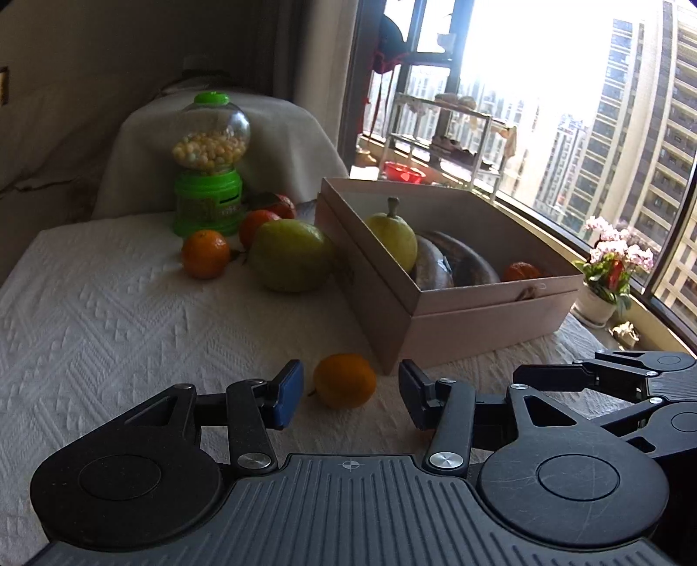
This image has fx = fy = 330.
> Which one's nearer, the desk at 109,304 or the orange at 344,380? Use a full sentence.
Of the orange at 344,380 and the desk at 109,304, the one nearer the lens is the orange.
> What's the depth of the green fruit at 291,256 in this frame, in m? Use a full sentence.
The distance from the camera to the green fruit at 291,256 is 0.235 metres.
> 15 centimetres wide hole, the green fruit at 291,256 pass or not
Yes.
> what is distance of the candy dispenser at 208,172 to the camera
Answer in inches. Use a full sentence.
The candy dispenser at 208,172 has a depth from the camera of 11.3 inches.
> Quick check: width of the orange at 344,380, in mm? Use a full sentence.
For the orange at 344,380, the width is 35 millimetres.
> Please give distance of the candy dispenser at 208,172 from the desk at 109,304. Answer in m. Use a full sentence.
distance from the candy dispenser at 208,172 to the desk at 109,304 is roughly 0.160 metres
